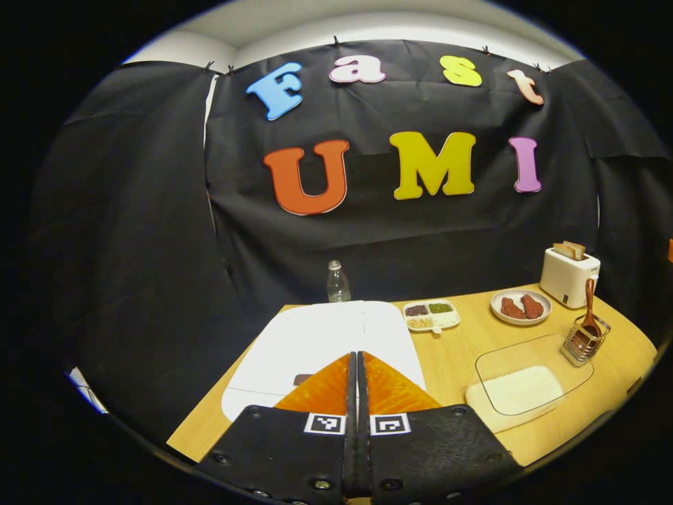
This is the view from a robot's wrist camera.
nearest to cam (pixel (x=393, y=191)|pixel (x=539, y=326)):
pixel (x=539, y=326)
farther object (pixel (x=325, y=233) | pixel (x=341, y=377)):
pixel (x=325, y=233)
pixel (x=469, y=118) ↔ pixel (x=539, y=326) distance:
31.8 inches
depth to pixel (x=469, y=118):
22.3 inches
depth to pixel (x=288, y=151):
28.0 inches
